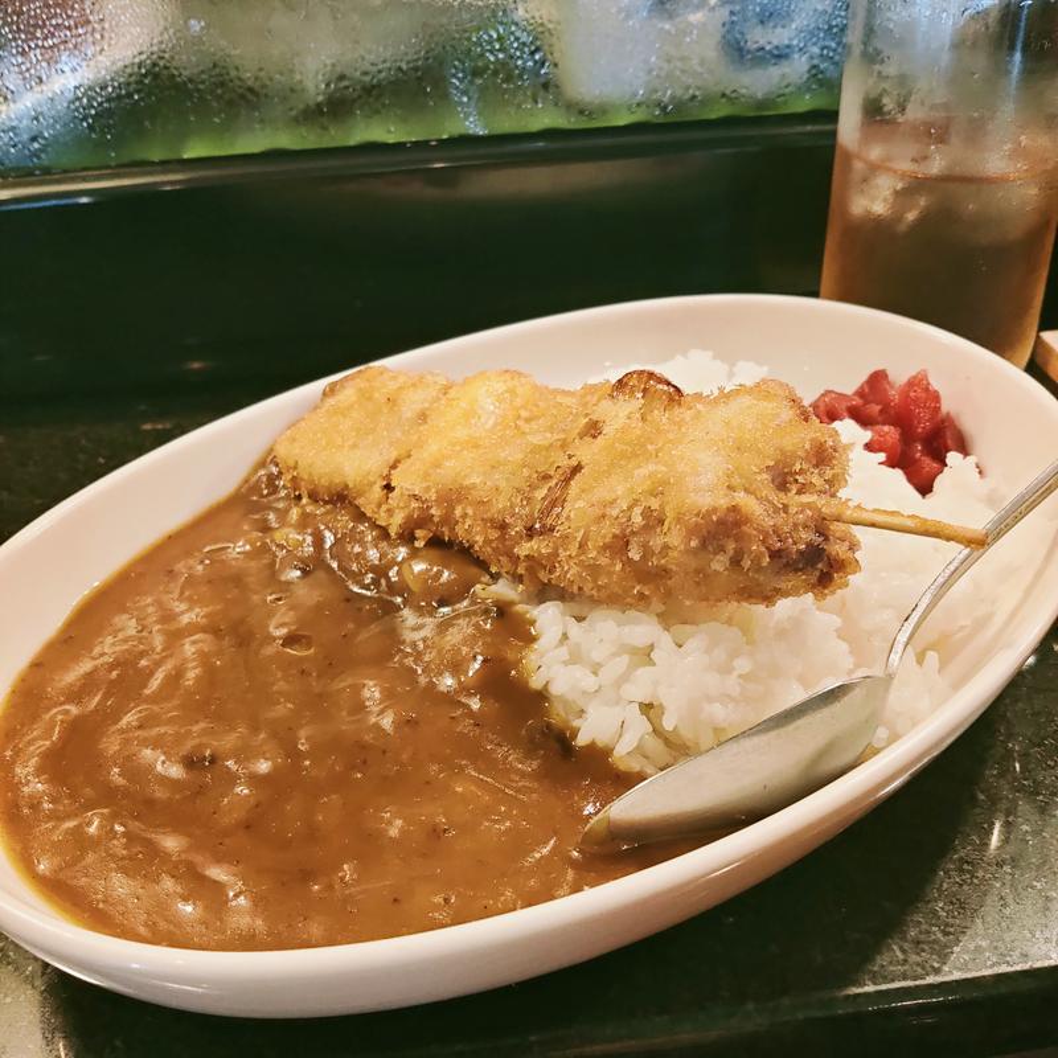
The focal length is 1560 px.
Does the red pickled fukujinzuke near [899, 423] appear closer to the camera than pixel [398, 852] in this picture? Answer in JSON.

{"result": false}

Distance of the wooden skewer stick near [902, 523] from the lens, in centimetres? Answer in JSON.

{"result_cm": 27.1}

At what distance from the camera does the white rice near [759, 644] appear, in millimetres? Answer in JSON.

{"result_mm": 298}

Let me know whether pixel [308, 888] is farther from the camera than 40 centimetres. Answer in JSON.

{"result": false}

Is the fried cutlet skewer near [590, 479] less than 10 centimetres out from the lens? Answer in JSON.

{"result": false}

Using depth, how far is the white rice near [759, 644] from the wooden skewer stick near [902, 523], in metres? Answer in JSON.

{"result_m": 0.041}

